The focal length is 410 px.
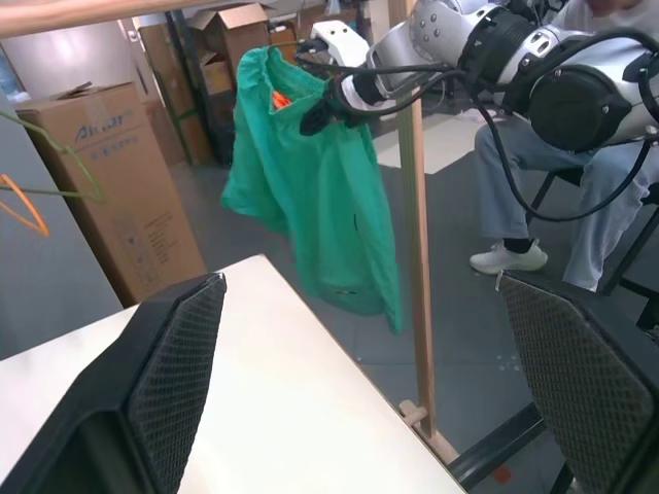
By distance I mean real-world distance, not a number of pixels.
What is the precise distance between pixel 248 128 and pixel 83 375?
53.7 centimetres

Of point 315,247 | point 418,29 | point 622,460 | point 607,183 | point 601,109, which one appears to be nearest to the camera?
point 622,460

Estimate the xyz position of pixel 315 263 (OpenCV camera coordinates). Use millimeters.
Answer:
(-22, 23, 629)

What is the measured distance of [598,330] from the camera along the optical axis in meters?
0.070

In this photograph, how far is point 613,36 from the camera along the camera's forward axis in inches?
10.42

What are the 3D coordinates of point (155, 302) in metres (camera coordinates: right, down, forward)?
(-0.034, 0.011, 0.080)

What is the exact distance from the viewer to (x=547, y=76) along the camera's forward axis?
10.93 inches

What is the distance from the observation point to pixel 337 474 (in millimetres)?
280

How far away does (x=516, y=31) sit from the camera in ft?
0.954

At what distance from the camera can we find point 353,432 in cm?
30.8

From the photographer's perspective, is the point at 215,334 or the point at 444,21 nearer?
the point at 215,334

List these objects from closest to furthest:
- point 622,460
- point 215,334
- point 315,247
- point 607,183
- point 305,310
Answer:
1. point 622,460
2. point 215,334
3. point 305,310
4. point 315,247
5. point 607,183

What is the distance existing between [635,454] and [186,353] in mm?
78

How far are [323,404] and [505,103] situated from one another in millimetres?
280

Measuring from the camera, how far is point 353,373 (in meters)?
0.358

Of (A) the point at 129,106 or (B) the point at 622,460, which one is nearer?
(B) the point at 622,460

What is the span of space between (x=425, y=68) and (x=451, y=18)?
0.042 metres

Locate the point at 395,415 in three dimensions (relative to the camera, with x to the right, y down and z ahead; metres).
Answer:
(0.052, 0.131, 0.316)

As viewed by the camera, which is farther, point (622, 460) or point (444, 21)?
point (444, 21)

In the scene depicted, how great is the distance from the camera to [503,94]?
30.8cm

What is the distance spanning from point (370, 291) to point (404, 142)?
11.02 inches

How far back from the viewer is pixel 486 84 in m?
0.313

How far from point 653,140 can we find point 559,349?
29.5 centimetres
